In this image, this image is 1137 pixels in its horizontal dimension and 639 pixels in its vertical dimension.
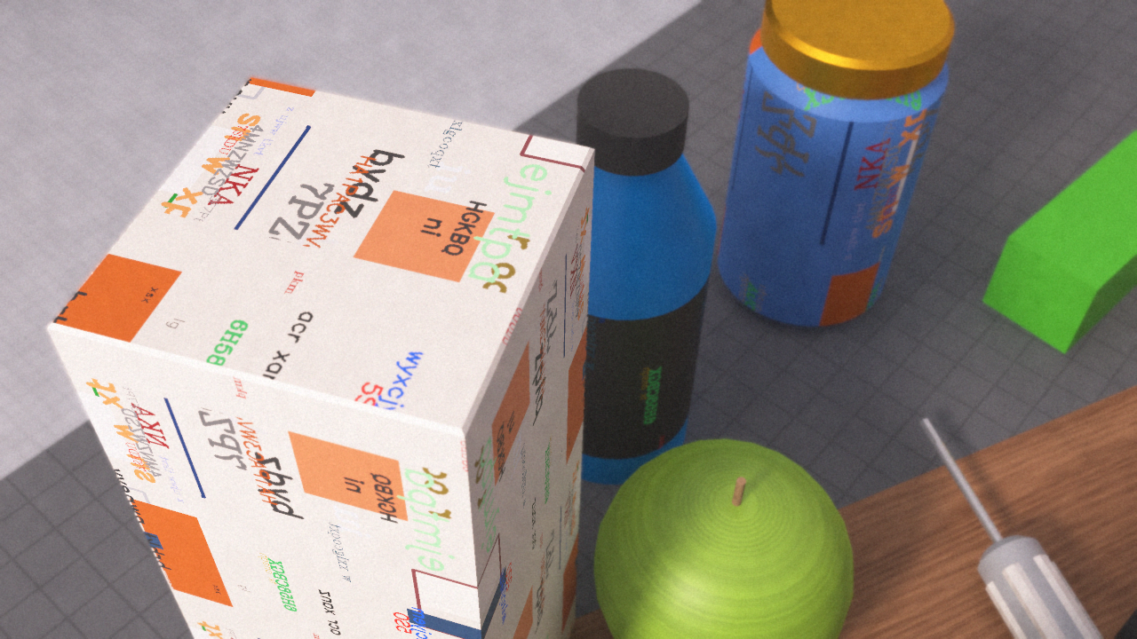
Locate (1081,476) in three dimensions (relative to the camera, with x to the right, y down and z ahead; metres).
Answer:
(0.177, 0.054, 0.404)

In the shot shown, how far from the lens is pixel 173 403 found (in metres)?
0.196

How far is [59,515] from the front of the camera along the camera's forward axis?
388 millimetres

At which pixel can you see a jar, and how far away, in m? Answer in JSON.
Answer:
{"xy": [830, 152], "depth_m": 0.380}

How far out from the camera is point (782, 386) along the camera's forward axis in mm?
430

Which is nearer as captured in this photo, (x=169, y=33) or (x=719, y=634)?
(x=719, y=634)

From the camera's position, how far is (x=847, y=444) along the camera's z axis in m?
0.413

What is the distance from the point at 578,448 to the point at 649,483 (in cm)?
4.4

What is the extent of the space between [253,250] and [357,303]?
23 mm

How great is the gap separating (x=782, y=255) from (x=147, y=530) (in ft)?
0.829

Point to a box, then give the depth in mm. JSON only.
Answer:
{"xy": [350, 372], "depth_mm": 185}

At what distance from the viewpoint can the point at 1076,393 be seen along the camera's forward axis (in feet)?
1.409

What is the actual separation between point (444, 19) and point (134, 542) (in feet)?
4.785

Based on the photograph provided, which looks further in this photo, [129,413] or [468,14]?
[468,14]

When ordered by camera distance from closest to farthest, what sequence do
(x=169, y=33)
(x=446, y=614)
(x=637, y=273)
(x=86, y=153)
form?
(x=446, y=614) → (x=637, y=273) → (x=86, y=153) → (x=169, y=33)

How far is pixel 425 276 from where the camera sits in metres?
0.199

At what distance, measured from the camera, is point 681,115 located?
30.9 centimetres

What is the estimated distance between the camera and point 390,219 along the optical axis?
0.208 metres

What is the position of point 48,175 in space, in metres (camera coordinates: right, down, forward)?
(-0.665, -0.185, 1.499)
